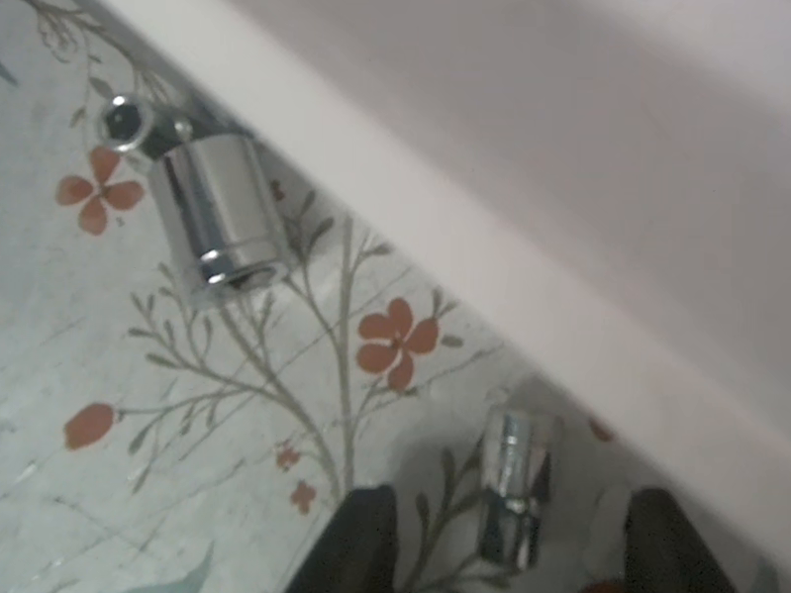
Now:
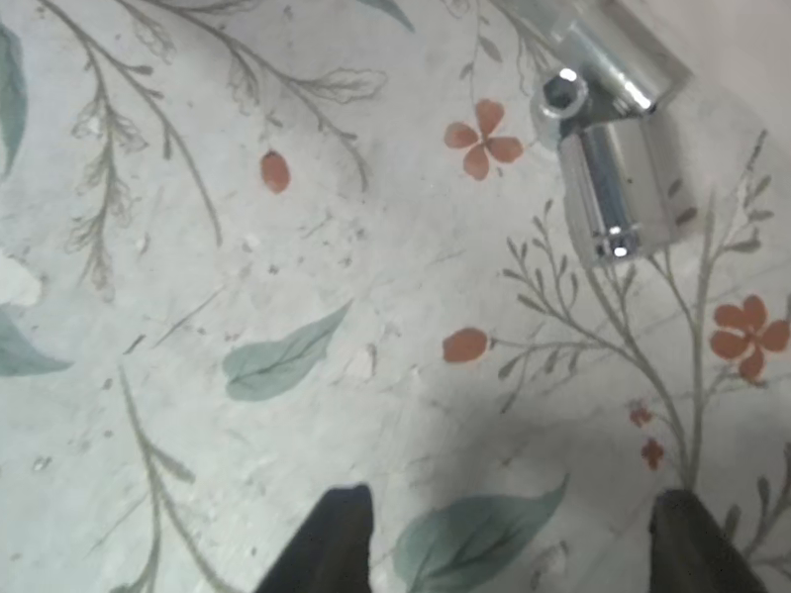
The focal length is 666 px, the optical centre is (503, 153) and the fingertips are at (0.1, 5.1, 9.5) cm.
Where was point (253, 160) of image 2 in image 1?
out of view
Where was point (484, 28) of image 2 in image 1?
[95, 67]
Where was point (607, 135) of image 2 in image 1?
[194, 155]
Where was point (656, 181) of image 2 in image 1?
[259, 195]
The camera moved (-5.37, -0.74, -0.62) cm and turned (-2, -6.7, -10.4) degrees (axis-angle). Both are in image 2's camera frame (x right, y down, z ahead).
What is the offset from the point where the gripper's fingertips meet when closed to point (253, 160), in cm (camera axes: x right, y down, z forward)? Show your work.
Match in image 1: out of view, so can't triangulate
Estimated depth ≈ 13.7 cm
Right of the camera = (x - centre x) · depth / focal length = (253 - 503) · 13.7 / 666 = -5.1 cm
Down from the camera = (y - centre y) · depth / focal length = (160 - 153) · 13.7 / 666 = 0.1 cm
From the fingertips = (right, down, depth) - fingertips = (-5.1, 0.1, 13.7) - (0.1, 5.1, 9.5) = (-5.2, -5.0, 4.2) cm
Would closing now pinch that exact spot? no
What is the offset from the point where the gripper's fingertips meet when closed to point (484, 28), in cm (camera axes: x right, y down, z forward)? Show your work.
Match in image 1: (95, 67)
Lens distortion: small
Corrected for the turn = (95, 67) rotated by (2, 6.7, 10.4) degrees = (215, -13)
Parallax in x = 215 - 484 = -269 px
Pixels from centre = 215 - 503 = -288 px
Depth = (focal length · move right - pixels from centre · move ahead) / parallax = (666 · (-5.37) - (-288) · (-0.62)) / (-269) = (-3576.42 - 178.56) / (-269) = -3754.98 / (-269) = 14.0 cm
Right of the camera ≈ -0.4 cm
Down from the camera ≈ -2.4 cm
From the fingertips = (right, down, depth) - fingertips = (-0.4, -2.4, 14.0) - (0.1, 5.1, 9.5) = (-0.5, -7.5, 4.5) cm
Would closing now pinch that exact spot? no
